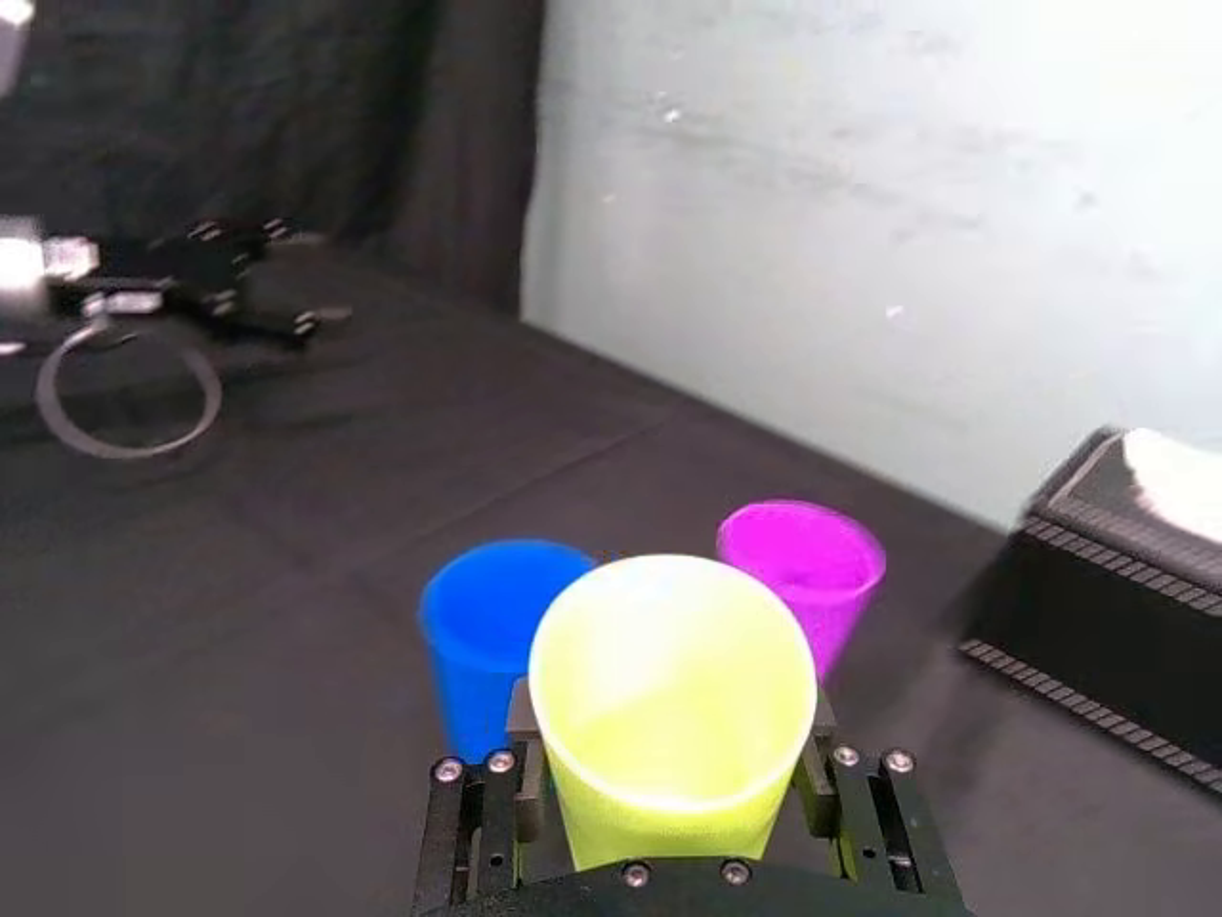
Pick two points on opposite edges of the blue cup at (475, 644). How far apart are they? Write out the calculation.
Actual span ≈ 6.9 cm
Edges: (441, 714), (528, 540)
Apparent span = √((528 - 441)² + (714 - 540)²) = 195 px
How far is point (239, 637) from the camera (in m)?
0.337
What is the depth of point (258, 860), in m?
0.250
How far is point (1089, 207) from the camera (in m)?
0.617
